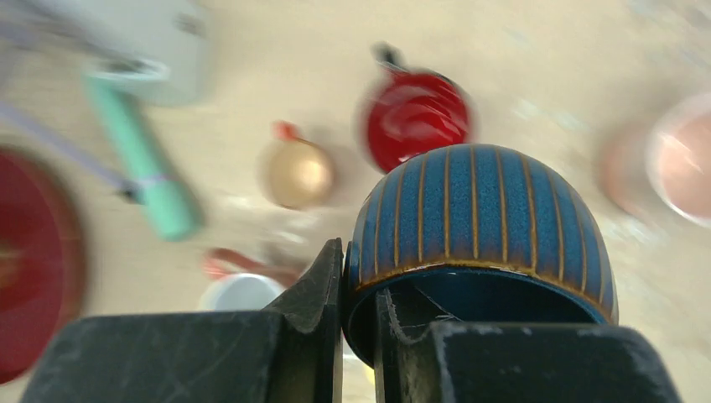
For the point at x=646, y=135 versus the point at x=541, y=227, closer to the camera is the point at x=541, y=227.
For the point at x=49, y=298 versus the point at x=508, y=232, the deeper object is the point at x=49, y=298.
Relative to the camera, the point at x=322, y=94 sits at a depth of 384 millimetres.
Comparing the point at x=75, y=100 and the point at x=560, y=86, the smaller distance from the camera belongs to the point at x=560, y=86.
